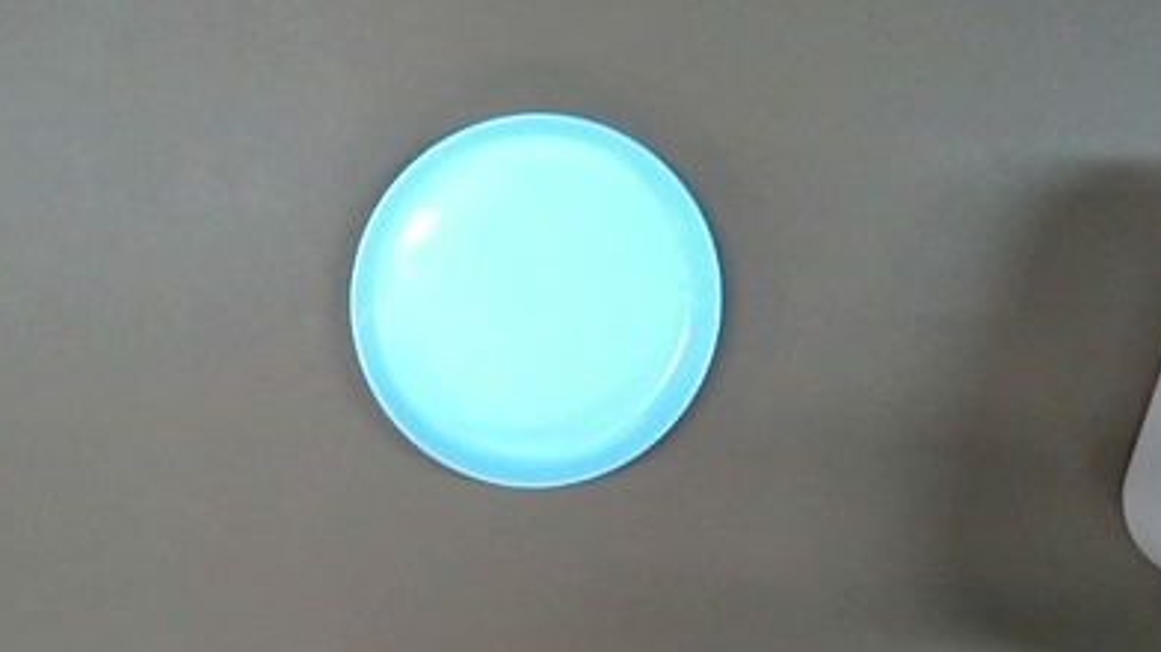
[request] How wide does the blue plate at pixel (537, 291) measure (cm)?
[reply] 18.5 centimetres
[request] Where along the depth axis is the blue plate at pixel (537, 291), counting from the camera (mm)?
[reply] 587 millimetres
